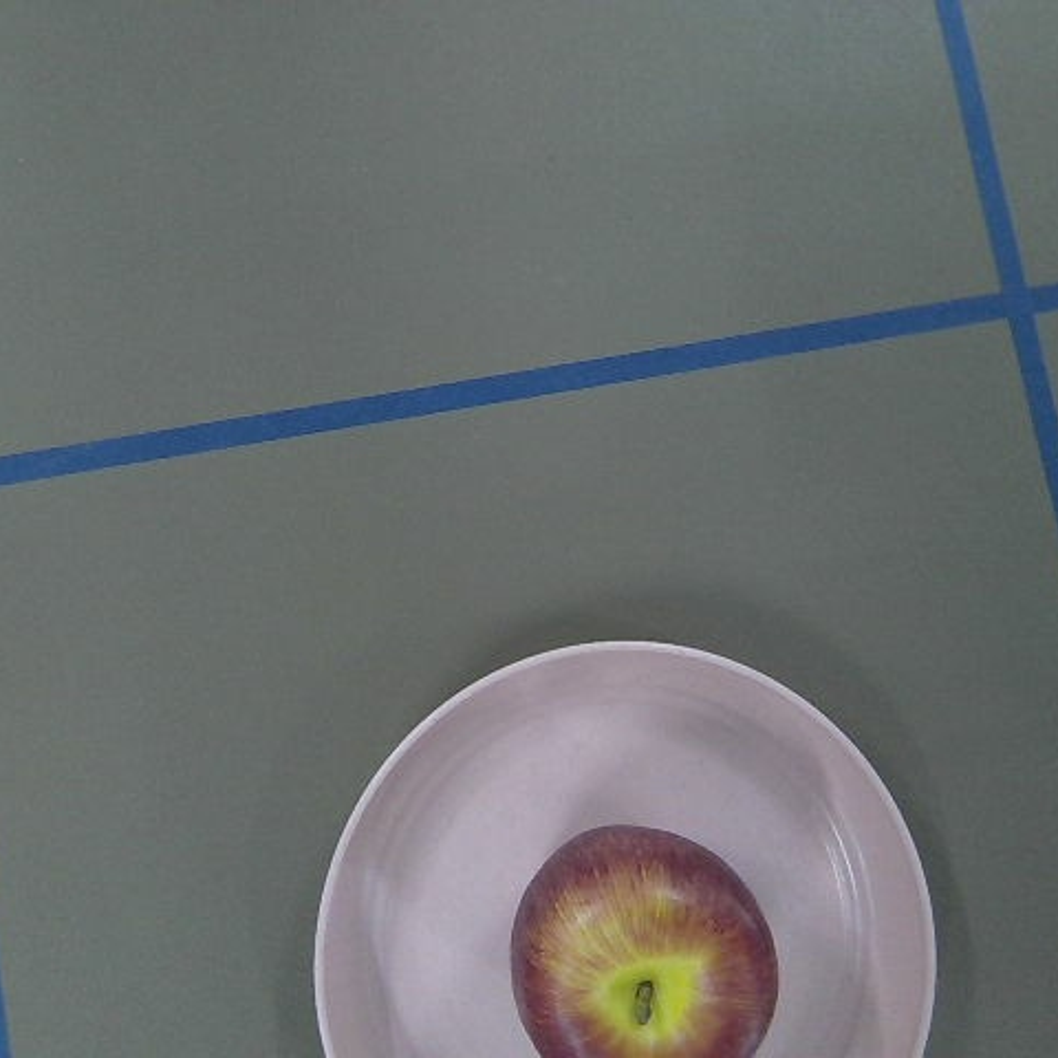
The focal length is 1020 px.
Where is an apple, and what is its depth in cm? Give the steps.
Pixel: (642, 946)
Endpoints: (512, 942), (772, 942)
Span in pixels = 772 − 512 = 260 px
Actual span ≈ 7.4 cm
Distance = focal length × actual span ÷ span in pixels = 1020 × 7.4 ÷ 260 = 29.0 cm
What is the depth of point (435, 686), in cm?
35.8
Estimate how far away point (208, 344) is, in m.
0.365
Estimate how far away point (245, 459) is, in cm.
36.2
